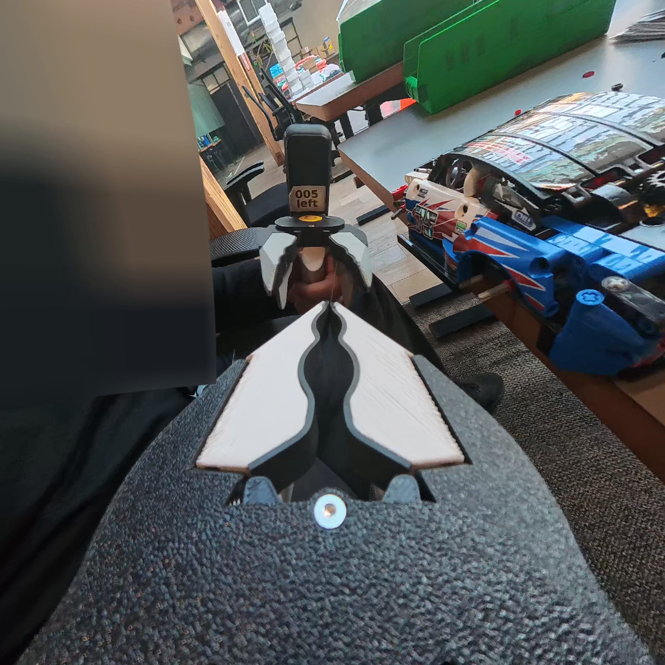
I'm checking: the surface at (563, 114) further than 7 cm from the camera? Answer yes or no. Yes.
How much further away from here is the surface at (115, 479) than the surface at (447, 384)? Use a full sentence. The distance from the camera to the surface at (115, 479) minus the distance to the surface at (447, 384) comes out to 12.1 cm.
what is distance of the surface at (124, 638) to the camera
Use a full sentence. The surface at (124, 638) appears at a camera distance of 3.8 cm.
Less than 30 cm from the camera: is that where the surface at (453, 195) is? Answer yes or no. Yes.
Which one's nearer, the surface at (34, 573) or the surface at (298, 306)? Use a full sentence. Of the surface at (34, 573) and the surface at (298, 306), the camera is closer to the surface at (34, 573).
Can you estimate how far the surface at (115, 479) is from the surface at (447, 384)? Use a full sentence. The distance of the surface at (447, 384) from the surface at (115, 479) is about 24.9 cm.
Length of the straight line joining the surface at (453, 195) and the surface at (124, 638)? Use a full sentence. The distance from the surface at (453, 195) to the surface at (124, 638) is 22.5 cm.
Distance, the surface at (34, 573) to the surface at (563, 114)? Use a full sentence. Going straight from the surface at (34, 573) to the surface at (563, 114) covers 40.7 cm.
